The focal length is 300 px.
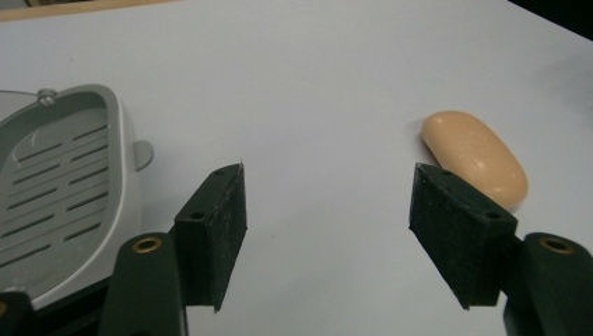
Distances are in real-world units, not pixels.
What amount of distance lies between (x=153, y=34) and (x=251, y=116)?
161 mm

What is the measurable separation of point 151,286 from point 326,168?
0.180m

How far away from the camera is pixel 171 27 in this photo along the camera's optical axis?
328mm

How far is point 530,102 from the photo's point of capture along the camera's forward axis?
0.999 feet

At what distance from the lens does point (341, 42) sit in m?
0.343

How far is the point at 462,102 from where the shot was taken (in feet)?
0.963

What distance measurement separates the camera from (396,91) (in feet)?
0.969

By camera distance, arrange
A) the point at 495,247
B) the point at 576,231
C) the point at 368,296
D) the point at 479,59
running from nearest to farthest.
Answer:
the point at 495,247, the point at 368,296, the point at 576,231, the point at 479,59

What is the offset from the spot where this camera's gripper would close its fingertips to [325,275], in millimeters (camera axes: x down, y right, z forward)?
(55, 7, 64)

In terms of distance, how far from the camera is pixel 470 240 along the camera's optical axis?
7.2cm

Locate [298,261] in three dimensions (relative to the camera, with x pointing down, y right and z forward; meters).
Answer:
(0.055, 0.001, 0.181)

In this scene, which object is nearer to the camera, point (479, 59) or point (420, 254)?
point (420, 254)

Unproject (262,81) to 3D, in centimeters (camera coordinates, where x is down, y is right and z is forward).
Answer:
(-8.1, -3.2, 28.4)

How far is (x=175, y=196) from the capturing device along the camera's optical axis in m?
0.200

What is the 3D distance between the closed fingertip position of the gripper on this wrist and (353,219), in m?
0.097

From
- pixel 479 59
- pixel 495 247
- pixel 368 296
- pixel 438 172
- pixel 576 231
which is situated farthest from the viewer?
pixel 479 59

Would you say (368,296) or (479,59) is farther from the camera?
(479,59)

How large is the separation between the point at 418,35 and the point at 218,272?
39.2 cm

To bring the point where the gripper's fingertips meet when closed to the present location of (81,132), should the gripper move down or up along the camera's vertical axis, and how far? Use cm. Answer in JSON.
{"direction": "up", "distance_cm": 2.9}

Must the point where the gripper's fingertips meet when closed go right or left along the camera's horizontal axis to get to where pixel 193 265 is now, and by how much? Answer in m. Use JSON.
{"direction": "left", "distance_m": 0.033}

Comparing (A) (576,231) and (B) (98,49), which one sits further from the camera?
(B) (98,49)

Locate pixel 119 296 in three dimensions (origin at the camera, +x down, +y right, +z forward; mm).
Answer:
(22, -31, 52)

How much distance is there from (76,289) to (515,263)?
0.144 meters

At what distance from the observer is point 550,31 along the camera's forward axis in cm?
41.6

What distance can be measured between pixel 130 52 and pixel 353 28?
0.247m

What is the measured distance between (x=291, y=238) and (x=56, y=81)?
0.242 meters

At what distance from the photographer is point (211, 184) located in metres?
0.086
